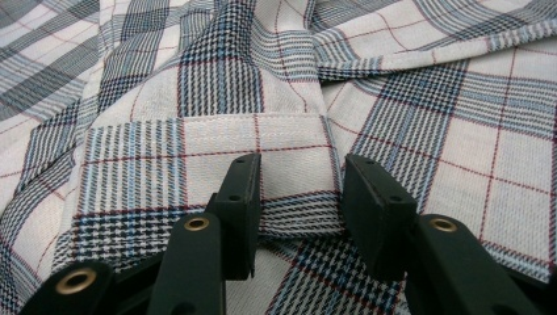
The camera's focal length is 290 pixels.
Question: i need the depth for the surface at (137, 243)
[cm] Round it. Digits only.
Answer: 9

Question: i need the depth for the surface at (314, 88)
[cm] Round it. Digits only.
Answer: 14

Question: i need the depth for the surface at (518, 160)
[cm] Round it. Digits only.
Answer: 11

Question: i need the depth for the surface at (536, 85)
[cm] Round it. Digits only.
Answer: 14

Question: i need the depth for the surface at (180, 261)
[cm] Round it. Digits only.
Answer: 5

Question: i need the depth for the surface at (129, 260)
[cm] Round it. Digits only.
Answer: 9

